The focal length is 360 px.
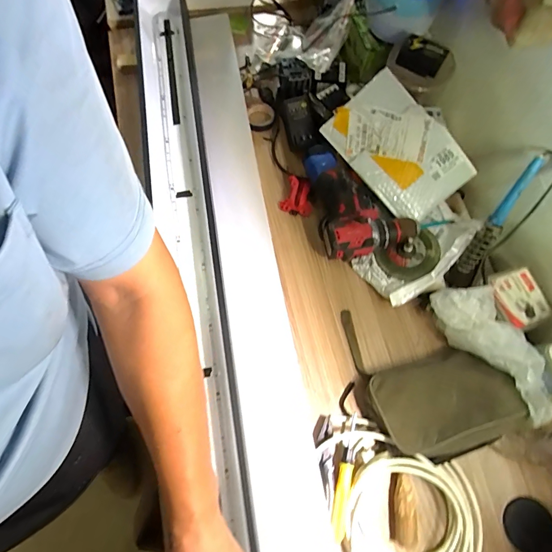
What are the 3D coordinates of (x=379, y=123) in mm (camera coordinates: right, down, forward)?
(171, -252, 590)

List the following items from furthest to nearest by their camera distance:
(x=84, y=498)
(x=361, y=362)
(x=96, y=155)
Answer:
(x=84, y=498)
(x=361, y=362)
(x=96, y=155)

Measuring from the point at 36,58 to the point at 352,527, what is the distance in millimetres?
590

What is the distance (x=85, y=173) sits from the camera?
0.653 ft

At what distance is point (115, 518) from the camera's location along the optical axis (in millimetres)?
1203

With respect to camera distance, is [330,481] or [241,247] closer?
[330,481]

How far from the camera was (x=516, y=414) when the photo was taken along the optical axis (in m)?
0.457

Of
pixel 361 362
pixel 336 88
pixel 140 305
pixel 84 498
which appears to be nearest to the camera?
pixel 140 305

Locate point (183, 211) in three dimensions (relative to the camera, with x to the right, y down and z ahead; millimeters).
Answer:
(-161, -113, 622)

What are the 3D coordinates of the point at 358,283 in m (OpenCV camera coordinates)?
(0.137, 0.013, 0.596)

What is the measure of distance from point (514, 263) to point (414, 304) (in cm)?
17.4

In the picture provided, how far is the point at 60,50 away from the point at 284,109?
0.518 metres

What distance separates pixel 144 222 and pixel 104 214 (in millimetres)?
36

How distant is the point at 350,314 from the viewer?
0.575 m

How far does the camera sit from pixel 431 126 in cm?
57.6

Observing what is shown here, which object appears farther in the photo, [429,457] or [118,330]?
[429,457]

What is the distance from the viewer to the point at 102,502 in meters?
1.232

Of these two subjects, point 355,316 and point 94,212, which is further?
point 355,316

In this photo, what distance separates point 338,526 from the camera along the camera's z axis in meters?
0.470

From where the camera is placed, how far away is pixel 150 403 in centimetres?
29.9

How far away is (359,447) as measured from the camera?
0.506 metres

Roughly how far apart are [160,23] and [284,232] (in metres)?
0.517
